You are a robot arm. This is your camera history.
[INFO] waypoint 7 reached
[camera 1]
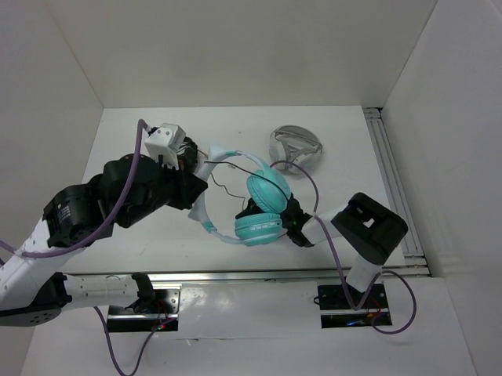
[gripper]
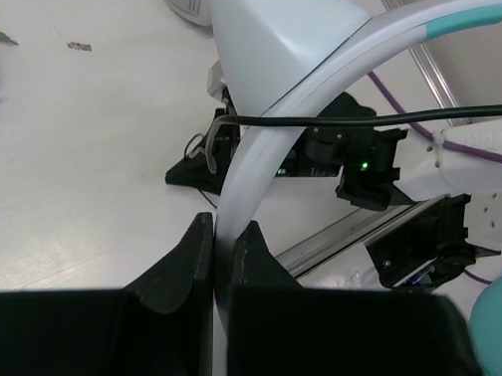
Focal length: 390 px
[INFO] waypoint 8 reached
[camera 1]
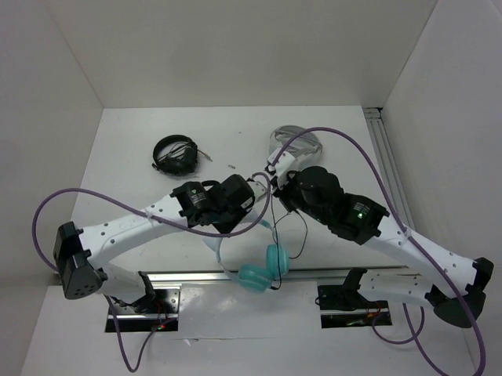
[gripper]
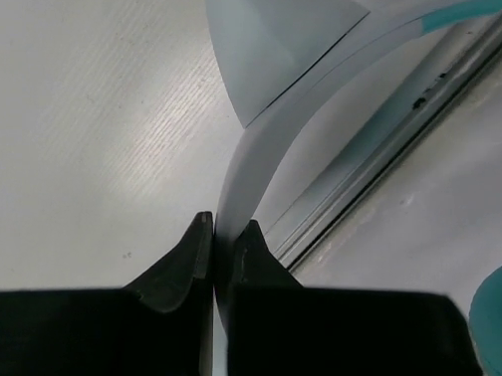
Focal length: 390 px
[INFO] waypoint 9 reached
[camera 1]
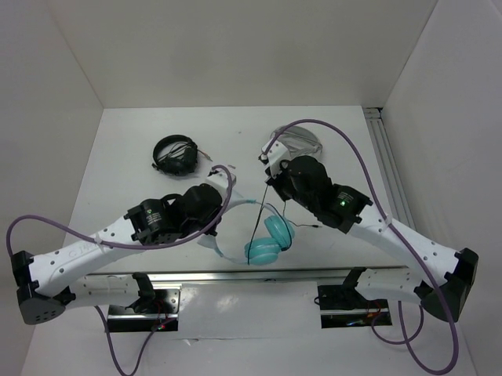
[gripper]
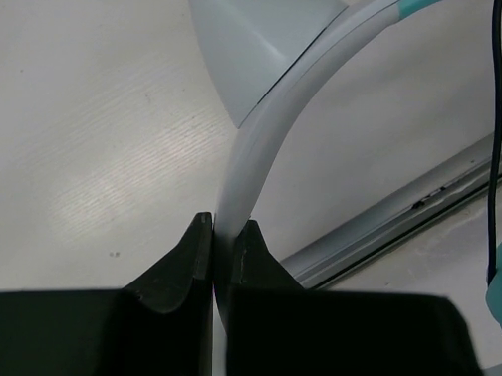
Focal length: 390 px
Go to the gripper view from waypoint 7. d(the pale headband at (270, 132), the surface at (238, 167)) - 1.4 cm
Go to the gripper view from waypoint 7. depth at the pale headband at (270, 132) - 11.0 cm
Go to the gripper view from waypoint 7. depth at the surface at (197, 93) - 57.6 cm
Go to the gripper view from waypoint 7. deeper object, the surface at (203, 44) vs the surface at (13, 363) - the surface at (203, 44)
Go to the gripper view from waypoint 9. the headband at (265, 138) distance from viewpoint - 11.2 cm
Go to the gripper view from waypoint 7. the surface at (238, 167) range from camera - 11.6 cm
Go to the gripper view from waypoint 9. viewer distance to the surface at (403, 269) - 35.0 cm
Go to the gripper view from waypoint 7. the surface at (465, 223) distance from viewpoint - 50.1 cm
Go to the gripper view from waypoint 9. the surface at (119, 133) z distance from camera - 33.8 cm
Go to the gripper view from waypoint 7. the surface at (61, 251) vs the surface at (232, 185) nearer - the surface at (232, 185)
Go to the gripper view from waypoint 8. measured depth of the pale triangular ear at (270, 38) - 11.0 cm
